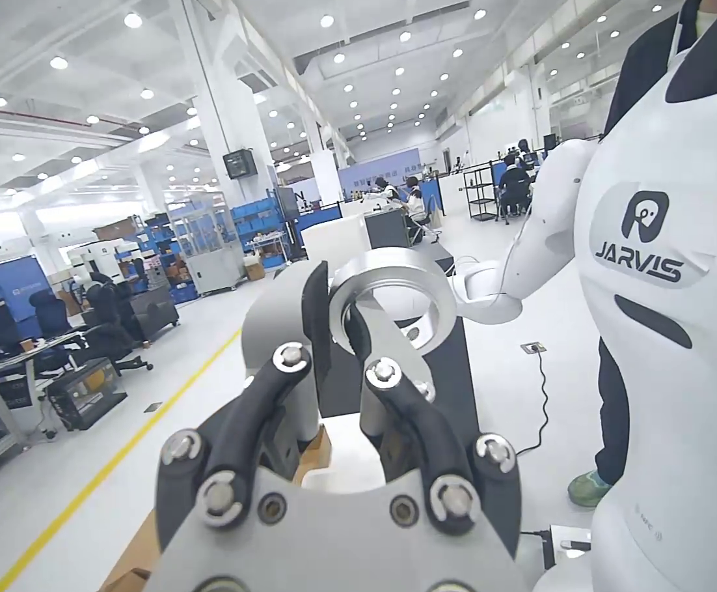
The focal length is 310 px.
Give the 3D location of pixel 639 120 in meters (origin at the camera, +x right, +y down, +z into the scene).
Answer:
(0.204, -0.126, 0.218)

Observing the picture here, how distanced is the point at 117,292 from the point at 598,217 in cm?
477.3

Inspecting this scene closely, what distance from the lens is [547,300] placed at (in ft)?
8.892

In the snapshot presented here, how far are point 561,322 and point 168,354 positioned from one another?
405.2 cm

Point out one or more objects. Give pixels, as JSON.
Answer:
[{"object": "ring", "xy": [401, 282]}]

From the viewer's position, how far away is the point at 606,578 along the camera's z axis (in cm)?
34.6

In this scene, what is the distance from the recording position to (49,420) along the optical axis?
2.359 meters

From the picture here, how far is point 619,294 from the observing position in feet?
0.783

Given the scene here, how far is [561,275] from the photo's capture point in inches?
122.85

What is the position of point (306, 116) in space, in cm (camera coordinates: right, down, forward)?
(-135.6, -472.1, 797.3)

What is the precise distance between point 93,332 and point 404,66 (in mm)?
8820

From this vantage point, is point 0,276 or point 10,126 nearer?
point 0,276

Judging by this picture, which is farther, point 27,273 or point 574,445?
point 27,273

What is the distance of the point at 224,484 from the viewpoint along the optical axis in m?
0.060

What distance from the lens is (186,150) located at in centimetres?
766.7

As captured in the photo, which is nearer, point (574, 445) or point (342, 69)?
point (574, 445)

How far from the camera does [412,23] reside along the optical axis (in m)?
7.261

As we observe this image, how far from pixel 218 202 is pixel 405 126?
5.189 metres
